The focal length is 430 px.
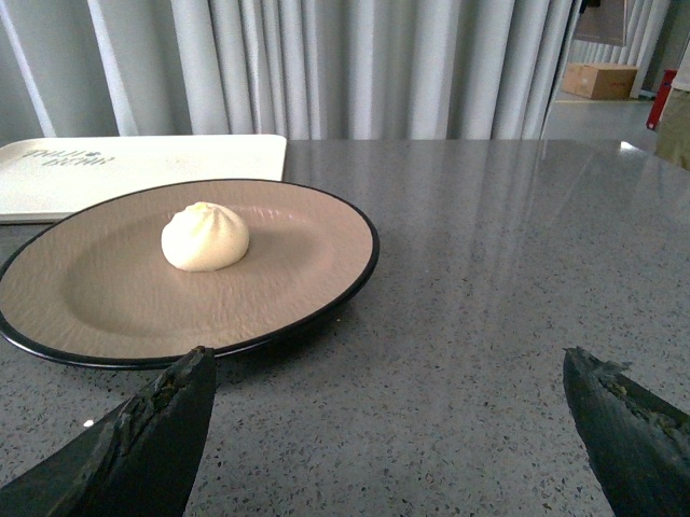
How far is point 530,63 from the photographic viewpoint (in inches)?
24.61

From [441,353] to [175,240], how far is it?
0.181 m

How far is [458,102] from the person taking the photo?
0.689 metres

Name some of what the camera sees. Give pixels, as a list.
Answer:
- cardboard box (601,79)

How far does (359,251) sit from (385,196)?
0.704 feet

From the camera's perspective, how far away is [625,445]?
0.079 meters

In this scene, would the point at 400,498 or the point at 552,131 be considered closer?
the point at 400,498

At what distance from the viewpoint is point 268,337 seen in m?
0.198

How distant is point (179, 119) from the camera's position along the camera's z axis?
0.675 meters

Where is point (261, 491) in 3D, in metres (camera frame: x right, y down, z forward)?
(-0.036, 0.097, 0.180)

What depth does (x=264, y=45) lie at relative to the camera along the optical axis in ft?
1.948

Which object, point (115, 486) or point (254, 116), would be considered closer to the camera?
point (115, 486)

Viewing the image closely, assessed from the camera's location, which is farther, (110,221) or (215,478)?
(110,221)

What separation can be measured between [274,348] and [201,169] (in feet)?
1.167

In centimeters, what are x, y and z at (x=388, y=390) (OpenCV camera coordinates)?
(2.3, 6.8, 22.9)

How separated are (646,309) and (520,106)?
464mm

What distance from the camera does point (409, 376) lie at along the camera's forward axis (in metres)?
0.238

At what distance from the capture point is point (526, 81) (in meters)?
0.641
